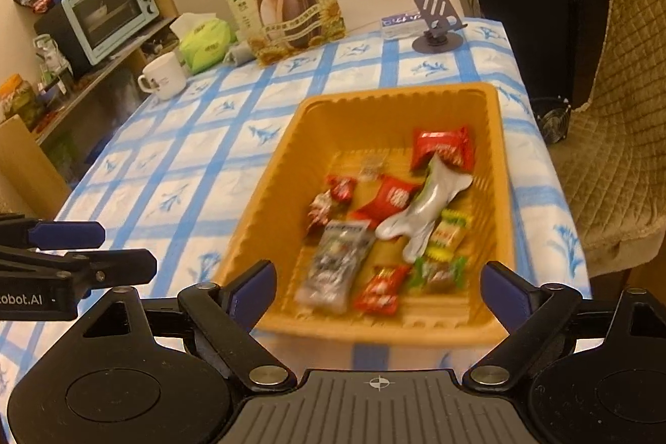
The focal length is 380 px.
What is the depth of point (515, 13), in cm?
95.1
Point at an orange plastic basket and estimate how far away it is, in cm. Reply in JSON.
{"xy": [279, 190], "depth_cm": 34.5}
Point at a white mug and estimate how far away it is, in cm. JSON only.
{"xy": [164, 77], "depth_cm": 69.8}
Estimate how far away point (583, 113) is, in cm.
89.2
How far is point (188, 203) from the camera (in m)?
0.447
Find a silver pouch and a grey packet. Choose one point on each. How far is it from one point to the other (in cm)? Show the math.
Silver pouch: at (425, 210), depth ~ 32.6 cm
Grey packet: at (335, 266), depth ~ 30.3 cm
Difference in the image plane ~ 8.8 cm
Depth difference = 32.6 - 30.3 = 2.3 cm
Straight-line distance = sqrt(difference in the image plane**2 + depth difference**2) = sqrt(8.8**2 + 2.3**2) = 9.1 cm
